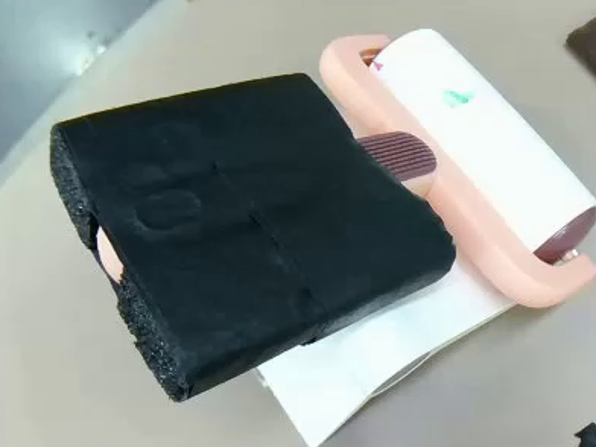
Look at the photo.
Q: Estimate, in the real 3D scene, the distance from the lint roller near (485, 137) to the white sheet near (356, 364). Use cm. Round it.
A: It's about 10 centimetres.
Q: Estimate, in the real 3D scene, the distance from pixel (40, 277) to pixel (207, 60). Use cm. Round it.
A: It's about 17 centimetres.
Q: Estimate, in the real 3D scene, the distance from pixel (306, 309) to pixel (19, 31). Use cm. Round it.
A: It's about 226 centimetres.
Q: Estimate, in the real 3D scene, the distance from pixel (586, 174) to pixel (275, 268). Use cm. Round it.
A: It's about 18 centimetres.
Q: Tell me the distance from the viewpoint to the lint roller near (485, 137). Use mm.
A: Approximately 191 millimetres.
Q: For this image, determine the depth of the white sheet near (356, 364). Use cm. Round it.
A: The camera is 16 centimetres from the white sheet near (356, 364).
